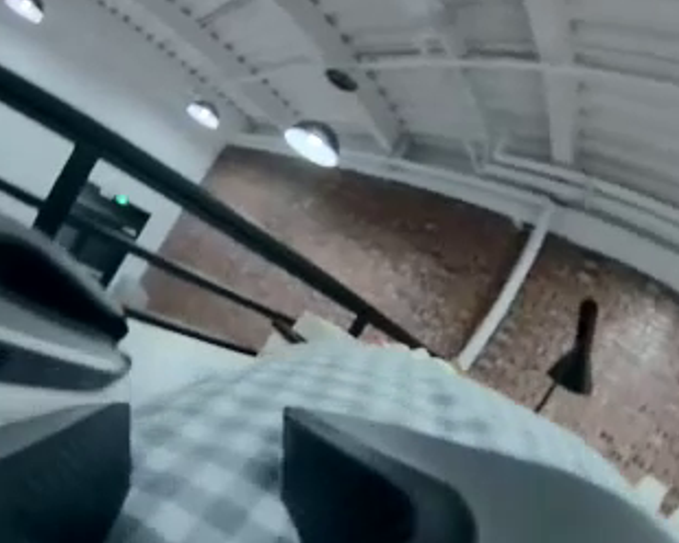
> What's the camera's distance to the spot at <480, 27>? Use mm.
Roughly 2029 mm from the viewpoint.
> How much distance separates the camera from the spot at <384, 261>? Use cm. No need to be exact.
361 cm.
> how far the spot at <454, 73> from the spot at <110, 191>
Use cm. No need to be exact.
568 cm
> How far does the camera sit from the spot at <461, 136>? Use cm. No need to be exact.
Maybe 343 cm.
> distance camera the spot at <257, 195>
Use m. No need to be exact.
Depth: 5.10 m.
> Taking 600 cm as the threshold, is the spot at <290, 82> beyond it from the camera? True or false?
False.
